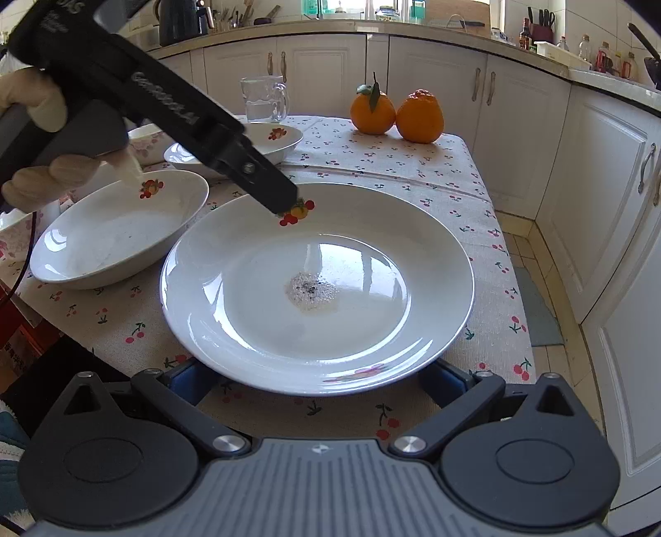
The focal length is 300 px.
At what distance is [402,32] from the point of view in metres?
0.804

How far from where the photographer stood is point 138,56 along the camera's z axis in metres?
0.073

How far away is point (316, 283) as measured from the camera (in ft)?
0.628

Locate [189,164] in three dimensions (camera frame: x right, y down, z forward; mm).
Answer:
(-140, -128, 291)

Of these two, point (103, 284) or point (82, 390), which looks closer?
point (82, 390)

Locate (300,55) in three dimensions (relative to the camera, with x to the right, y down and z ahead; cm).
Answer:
(-7.7, -92.4, 99.8)

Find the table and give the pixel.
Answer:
(413,165)

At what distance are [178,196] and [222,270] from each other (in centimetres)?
14.3

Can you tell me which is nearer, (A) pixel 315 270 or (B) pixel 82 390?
(B) pixel 82 390

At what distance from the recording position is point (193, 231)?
17.8 centimetres

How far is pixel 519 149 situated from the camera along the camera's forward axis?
3.202ft

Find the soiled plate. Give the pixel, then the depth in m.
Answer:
(318, 289), 0.187 m

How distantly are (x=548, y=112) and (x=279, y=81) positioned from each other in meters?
1.085

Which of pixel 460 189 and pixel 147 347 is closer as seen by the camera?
pixel 147 347

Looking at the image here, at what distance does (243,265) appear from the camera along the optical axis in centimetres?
19.1

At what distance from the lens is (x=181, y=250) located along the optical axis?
16.4 cm

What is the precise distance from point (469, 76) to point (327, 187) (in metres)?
1.094

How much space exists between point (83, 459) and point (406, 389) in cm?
13.7

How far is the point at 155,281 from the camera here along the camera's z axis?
0.202 m
